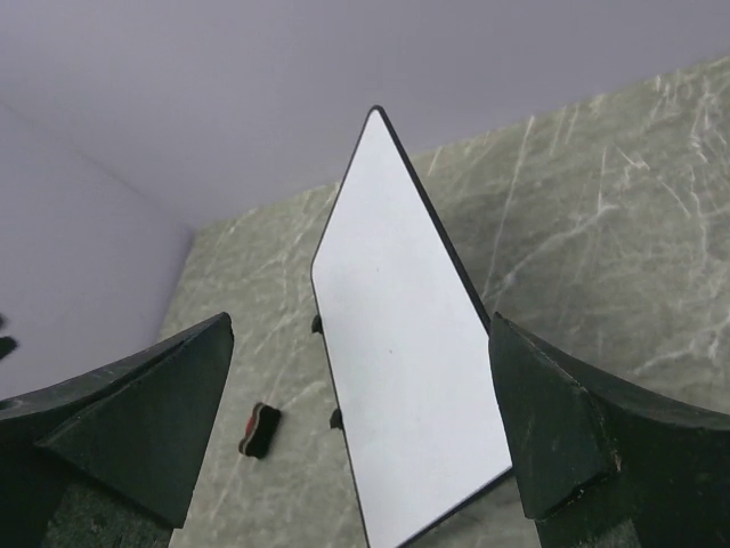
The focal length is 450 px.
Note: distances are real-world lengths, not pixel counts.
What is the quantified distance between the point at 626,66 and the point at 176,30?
0.62m

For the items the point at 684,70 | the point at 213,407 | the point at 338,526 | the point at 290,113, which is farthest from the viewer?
the point at 290,113

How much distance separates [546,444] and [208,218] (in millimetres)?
1039

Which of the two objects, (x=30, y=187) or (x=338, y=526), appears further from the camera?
(x=30, y=187)

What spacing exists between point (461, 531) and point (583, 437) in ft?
1.43

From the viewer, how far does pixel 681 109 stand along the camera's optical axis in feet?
1.78

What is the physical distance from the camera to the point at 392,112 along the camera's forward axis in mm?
703

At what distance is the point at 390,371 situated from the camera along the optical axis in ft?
1.44

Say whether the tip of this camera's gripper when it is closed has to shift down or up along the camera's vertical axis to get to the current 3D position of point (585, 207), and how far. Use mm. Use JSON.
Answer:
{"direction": "up", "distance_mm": 98}

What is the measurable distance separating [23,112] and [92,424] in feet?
3.26

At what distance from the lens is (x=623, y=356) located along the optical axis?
1.462 ft

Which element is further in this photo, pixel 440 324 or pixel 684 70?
pixel 684 70

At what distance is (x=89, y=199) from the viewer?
889 mm

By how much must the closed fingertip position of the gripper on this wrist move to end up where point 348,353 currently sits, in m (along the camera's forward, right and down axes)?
(0.395, -0.026, 0.080)

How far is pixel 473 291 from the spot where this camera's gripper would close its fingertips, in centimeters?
20.5

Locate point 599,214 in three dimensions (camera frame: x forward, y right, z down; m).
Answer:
(0.533, 0.270, -0.069)

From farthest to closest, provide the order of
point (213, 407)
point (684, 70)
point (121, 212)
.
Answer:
point (121, 212) → point (684, 70) → point (213, 407)

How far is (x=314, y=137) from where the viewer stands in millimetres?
773

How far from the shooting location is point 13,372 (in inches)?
28.86

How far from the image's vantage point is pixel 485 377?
31.2cm

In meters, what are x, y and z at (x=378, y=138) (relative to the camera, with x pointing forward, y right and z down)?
(0.508, 0.004, -0.151)

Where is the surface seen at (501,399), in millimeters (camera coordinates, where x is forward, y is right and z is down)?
(136, 39, 39)

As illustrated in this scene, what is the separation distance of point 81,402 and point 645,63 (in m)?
0.71

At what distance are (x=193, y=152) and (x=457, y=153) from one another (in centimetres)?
49.6

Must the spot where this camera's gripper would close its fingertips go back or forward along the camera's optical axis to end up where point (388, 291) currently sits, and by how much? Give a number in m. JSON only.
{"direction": "forward", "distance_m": 0.307}

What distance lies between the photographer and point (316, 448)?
1.933ft
